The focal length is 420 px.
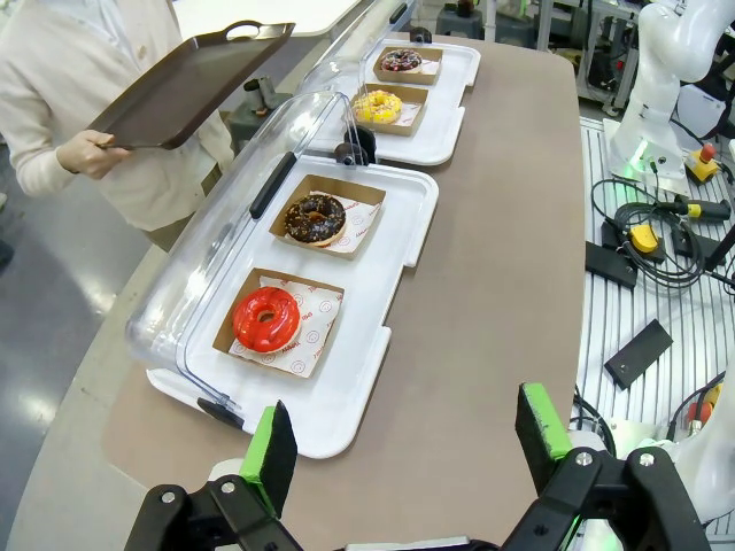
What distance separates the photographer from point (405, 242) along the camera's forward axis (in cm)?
60.3

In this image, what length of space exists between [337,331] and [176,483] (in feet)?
0.97

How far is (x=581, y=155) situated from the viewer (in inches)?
27.28

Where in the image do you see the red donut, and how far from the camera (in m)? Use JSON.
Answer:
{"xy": [267, 320], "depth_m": 0.530}

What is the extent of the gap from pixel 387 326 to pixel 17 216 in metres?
2.86

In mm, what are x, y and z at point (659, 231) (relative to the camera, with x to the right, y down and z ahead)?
(642, -111, 753)

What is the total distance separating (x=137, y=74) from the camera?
580 mm

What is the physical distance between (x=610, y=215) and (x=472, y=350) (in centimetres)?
53.6

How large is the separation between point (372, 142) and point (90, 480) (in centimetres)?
160.2

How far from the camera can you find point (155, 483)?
1.474 ft

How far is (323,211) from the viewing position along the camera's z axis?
62.2 cm

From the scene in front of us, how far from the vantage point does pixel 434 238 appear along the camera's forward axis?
24.23 inches

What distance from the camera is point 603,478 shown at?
86 millimetres

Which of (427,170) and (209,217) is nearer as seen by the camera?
(209,217)

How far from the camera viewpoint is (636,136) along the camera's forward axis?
0.79 meters

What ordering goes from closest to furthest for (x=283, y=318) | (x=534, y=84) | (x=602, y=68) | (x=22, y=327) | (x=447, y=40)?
(x=283, y=318) < (x=534, y=84) < (x=447, y=40) < (x=22, y=327) < (x=602, y=68)

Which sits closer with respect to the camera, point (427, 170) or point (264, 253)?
point (264, 253)

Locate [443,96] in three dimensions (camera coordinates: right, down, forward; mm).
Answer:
(159, -384, 800)
